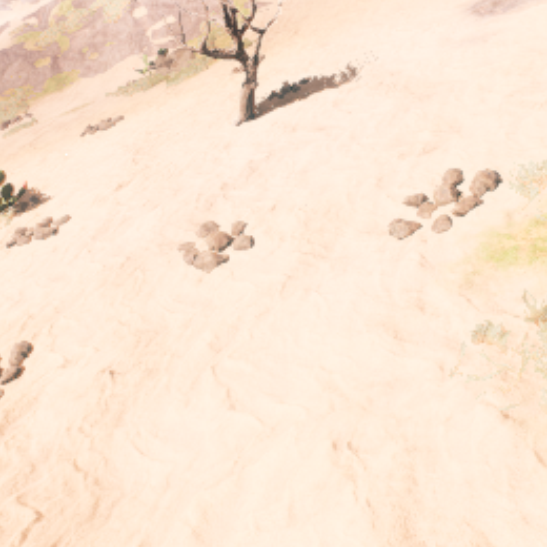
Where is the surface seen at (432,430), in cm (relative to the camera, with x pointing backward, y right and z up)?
(-304, 70, -66)

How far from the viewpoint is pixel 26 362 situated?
5.20 m

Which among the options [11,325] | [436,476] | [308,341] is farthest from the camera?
[11,325]

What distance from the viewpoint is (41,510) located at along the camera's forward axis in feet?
12.1

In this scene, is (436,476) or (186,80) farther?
(186,80)

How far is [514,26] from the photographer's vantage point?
7815 mm

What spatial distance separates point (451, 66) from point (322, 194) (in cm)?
303

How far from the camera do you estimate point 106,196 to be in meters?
8.15

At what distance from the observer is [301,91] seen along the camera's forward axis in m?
9.10

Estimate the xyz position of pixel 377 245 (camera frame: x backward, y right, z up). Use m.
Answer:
(-4.58, 0.72, 0.22)

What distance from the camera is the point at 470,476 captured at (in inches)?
109

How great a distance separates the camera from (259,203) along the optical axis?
6.06 m

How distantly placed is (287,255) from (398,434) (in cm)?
211

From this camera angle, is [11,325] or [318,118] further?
[318,118]

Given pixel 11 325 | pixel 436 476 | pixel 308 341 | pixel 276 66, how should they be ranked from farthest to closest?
1. pixel 276 66
2. pixel 11 325
3. pixel 308 341
4. pixel 436 476

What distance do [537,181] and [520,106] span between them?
1571 millimetres

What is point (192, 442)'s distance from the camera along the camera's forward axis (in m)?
3.68

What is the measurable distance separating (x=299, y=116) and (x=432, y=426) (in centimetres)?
559

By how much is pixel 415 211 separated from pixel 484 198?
0.50 m

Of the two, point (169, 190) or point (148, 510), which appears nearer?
point (148, 510)

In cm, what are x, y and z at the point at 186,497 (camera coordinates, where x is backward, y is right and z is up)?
(-337, -38, -99)

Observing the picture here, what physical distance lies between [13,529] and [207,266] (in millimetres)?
2195

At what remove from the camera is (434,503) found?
274 cm
